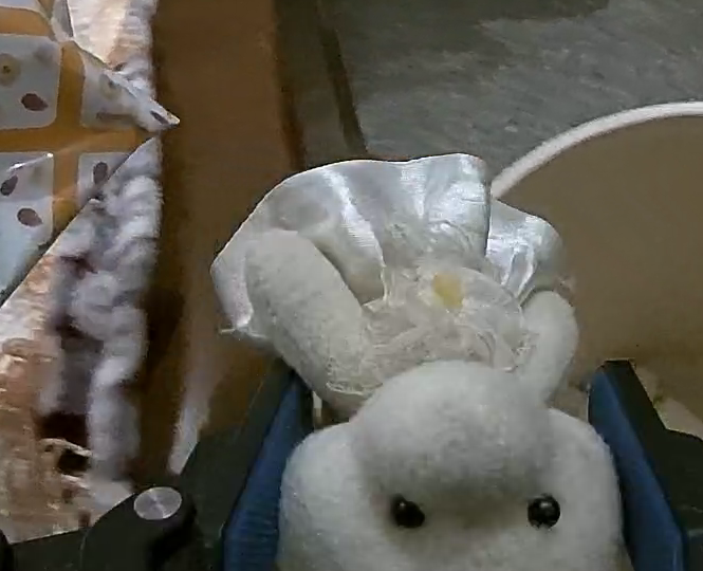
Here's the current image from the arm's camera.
Operator: how far is the point at (15, 570) from the point at (538, 255) in real life
Answer in inches.
Robot: 4.1 inches
Operator: Tell me the distance from the viewpoint to the point at (315, 272). Answer in inches.
Robot: 4.6 inches
Operator: How far is the point at (540, 482) from where the picture was taken in inches?
Robot: 3.3 inches
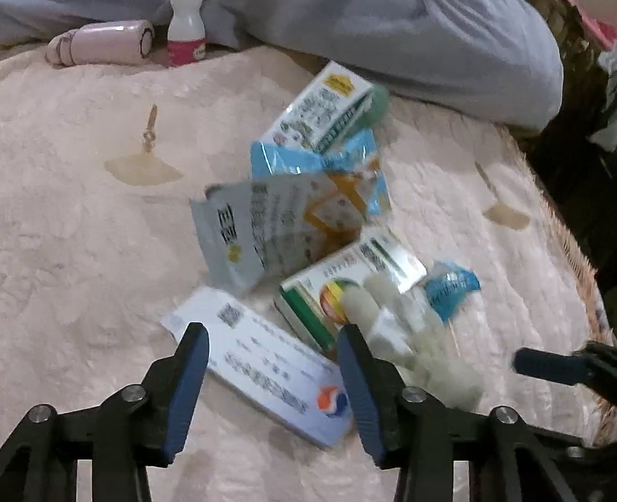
Operator: how far is the point at (393, 208) from the point at (517, 249) in real life
Answer in inches.
Robot: 6.0 inches
Operator: Tell me the distance from the viewpoint to the point at (183, 216). Answer in inches.
Robot: 9.5 inches
Operator: How far is the point at (177, 302) from where the picture was taken in inches?
Robot: 7.9 inches
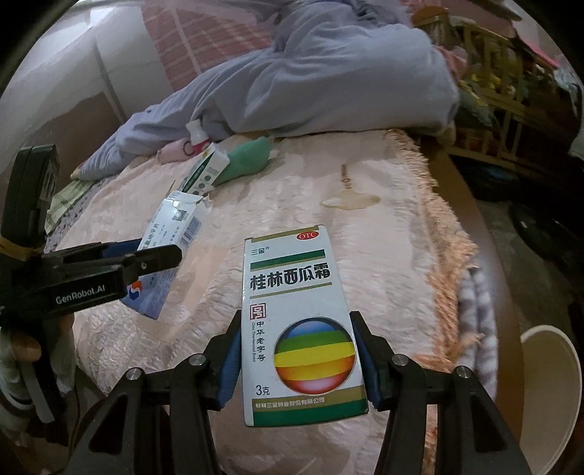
Operator: how far is the point at (414, 247) from the point at (360, 206) in real life
Answer in inches.
Robot: 3.1 inches
Operator: Tell me the distance from the viewpoint to the point at (414, 247). Answer in inches.
Robot: 7.7 inches
Operator: How far is the point at (383, 240) from where the picture was taken in inches?
Robot: 8.1 inches
